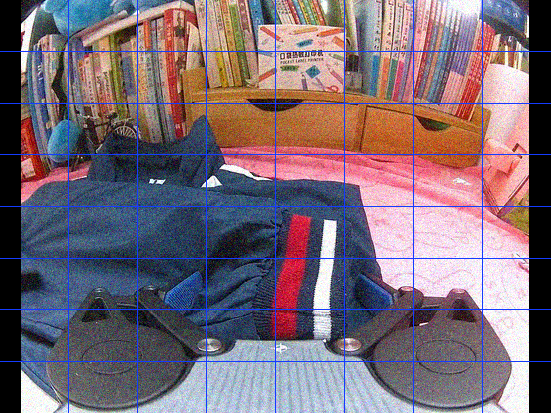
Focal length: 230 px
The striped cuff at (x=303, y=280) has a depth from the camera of 124 mm.
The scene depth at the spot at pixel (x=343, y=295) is 117 mm.
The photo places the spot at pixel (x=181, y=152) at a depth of 260 mm.
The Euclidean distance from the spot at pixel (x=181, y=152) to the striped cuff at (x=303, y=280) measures 218 mm.
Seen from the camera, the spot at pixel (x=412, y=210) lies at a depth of 225 mm.
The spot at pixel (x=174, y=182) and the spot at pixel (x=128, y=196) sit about 50 mm from each other.
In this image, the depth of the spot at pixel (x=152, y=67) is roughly 275 mm.
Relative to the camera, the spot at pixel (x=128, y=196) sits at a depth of 186 mm.
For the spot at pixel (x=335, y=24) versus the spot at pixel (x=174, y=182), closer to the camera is the spot at pixel (x=174, y=182).
